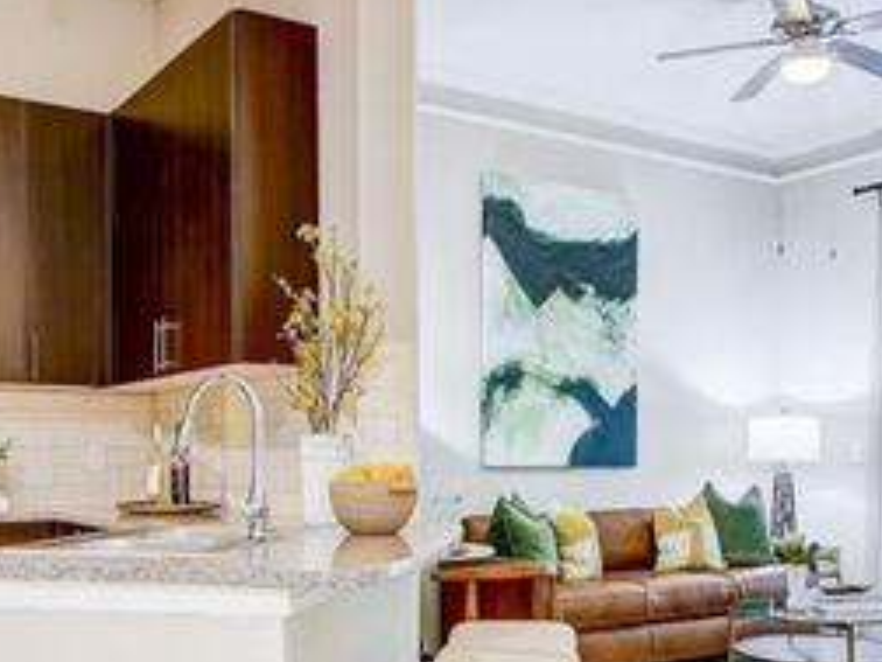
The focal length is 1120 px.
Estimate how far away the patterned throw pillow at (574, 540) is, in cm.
597.3
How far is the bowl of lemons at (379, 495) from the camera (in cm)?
279.9
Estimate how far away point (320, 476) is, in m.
3.162
